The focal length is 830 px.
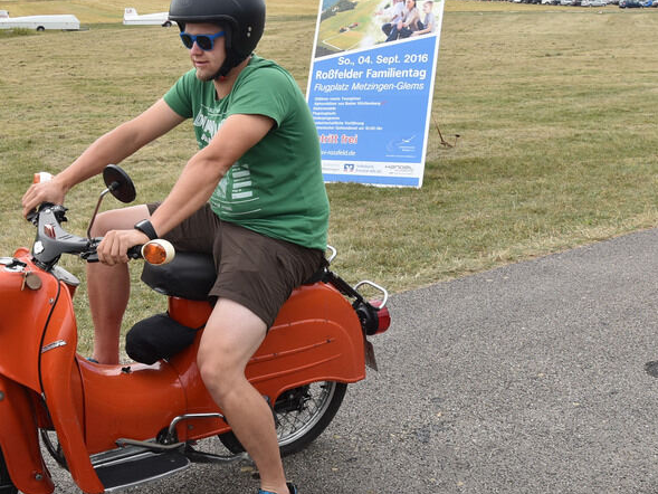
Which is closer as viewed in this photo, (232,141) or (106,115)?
(232,141)

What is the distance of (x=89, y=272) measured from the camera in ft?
9.89

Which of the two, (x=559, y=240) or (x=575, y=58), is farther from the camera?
(x=575, y=58)

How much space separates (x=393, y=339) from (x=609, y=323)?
4.16 feet

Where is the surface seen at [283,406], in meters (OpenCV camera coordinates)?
(-0.18, 0.63, 3.32)

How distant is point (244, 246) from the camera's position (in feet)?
9.25

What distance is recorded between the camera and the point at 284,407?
3331 millimetres

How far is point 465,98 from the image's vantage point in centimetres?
1805

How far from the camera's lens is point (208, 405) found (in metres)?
2.98

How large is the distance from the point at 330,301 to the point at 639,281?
321 centimetres

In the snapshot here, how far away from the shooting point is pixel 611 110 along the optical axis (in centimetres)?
1558

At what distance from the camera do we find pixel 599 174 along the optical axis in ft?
31.5

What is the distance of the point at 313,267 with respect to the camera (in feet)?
9.89

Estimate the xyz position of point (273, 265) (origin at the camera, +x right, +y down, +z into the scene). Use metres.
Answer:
(-0.19, 0.06, 2.82)

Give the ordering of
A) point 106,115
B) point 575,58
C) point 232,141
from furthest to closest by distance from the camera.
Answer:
1. point 575,58
2. point 106,115
3. point 232,141

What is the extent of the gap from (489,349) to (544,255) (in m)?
1.98

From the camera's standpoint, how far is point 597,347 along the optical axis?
4.57 m

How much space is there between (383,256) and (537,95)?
13.0 meters

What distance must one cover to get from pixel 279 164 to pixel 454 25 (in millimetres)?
43168

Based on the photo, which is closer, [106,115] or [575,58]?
[106,115]

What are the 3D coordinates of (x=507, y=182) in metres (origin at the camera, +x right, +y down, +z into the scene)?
(1.95, -0.71, 9.34)

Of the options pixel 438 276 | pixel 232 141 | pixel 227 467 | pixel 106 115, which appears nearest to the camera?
pixel 232 141

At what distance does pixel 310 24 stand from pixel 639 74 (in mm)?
23726
